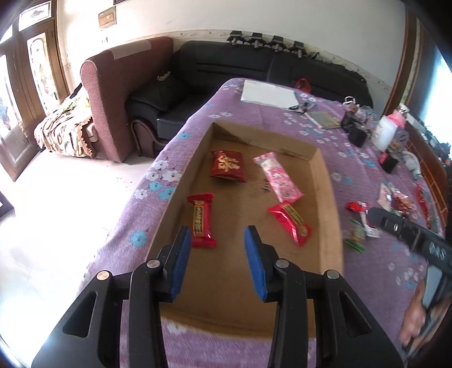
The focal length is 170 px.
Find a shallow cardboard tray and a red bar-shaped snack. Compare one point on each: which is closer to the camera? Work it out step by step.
Shallow cardboard tray: at (324, 181), depth ≈ 24.0 cm
Red bar-shaped snack: at (201, 221), depth ≈ 19.9 cm
Depths: 19.9 < 24.0
Answer: red bar-shaped snack
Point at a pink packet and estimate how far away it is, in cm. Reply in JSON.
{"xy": [278, 178], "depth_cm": 24.8}
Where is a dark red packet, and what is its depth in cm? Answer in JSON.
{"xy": [227, 166], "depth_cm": 25.3}
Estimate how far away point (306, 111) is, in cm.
45.1
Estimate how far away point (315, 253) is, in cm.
19.1
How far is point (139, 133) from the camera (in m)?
1.22
